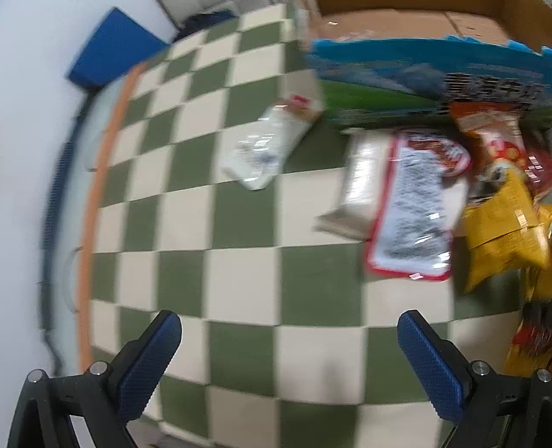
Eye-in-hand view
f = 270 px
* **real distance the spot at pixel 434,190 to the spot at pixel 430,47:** 12.2 centimetres
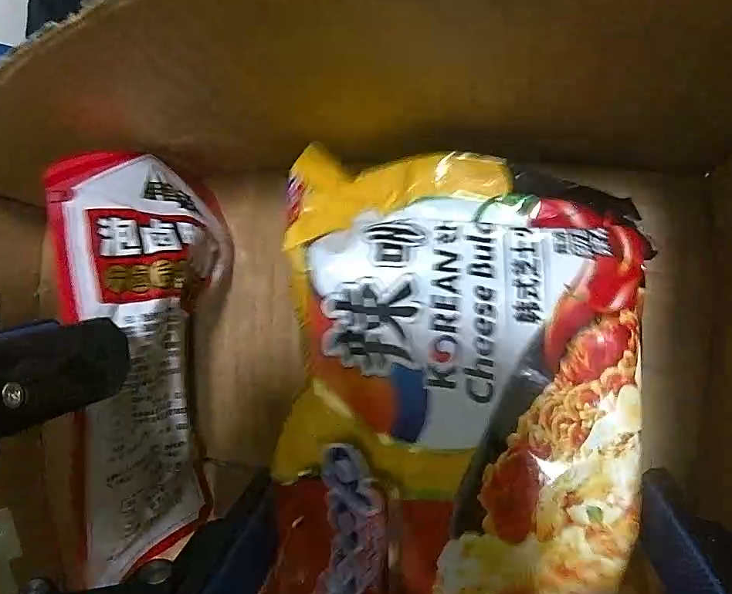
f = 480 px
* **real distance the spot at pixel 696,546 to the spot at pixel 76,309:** 17.0 centimetres
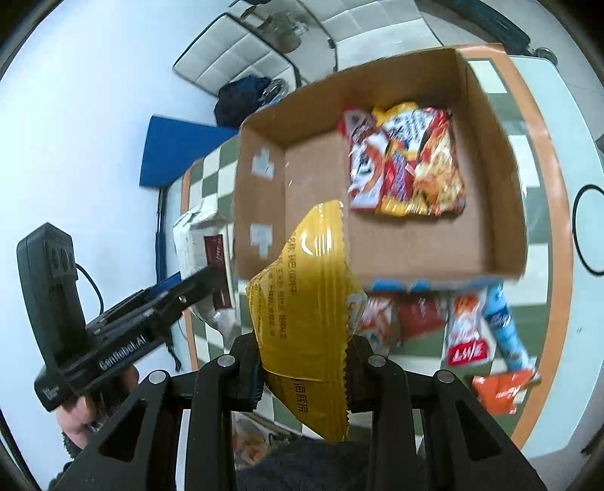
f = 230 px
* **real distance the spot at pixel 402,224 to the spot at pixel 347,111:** 17.4 centimetres
